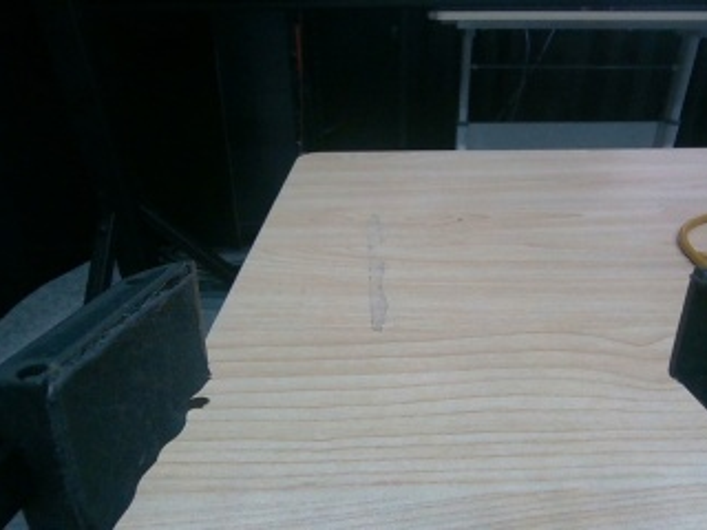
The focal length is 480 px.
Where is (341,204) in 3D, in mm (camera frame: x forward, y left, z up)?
(391, 9, 49)

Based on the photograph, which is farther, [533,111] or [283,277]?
[533,111]

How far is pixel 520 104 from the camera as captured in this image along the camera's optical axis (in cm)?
181.5

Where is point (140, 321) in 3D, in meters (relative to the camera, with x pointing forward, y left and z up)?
(0.072, 0.030, -0.008)

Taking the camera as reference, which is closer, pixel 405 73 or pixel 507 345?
pixel 507 345

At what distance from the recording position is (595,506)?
143 mm

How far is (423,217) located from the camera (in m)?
0.359

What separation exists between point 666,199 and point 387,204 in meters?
0.230

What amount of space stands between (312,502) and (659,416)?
0.131 m

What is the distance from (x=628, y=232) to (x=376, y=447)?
0.252m

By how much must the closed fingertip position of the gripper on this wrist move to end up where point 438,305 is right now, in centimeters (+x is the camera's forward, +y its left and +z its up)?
(13.8, -2.6, -1.4)

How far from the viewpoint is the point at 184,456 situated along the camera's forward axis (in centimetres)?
17.3

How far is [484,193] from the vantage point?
0.403 meters

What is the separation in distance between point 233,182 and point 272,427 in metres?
1.390

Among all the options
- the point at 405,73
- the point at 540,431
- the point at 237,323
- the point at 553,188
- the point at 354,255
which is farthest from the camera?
the point at 405,73

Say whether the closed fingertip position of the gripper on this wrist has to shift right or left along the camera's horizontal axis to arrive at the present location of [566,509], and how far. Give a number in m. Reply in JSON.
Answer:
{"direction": "right", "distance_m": 0.047}

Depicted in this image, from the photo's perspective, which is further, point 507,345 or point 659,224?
point 659,224

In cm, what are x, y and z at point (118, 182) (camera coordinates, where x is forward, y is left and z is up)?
(125.4, 58.7, 20.8)

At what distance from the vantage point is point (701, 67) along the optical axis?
6.267 feet

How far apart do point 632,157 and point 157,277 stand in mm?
535

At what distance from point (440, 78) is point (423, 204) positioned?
1390 millimetres

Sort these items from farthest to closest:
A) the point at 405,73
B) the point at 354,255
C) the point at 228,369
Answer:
the point at 405,73 → the point at 354,255 → the point at 228,369

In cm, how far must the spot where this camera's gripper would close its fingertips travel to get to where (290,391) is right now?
10.7

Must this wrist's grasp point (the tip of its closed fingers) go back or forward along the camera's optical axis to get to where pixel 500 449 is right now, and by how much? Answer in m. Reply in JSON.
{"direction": "forward", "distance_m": 0.053}

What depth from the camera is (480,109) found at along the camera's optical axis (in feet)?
5.865

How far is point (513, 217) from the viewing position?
1.153 ft

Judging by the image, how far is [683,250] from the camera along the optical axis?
288 millimetres
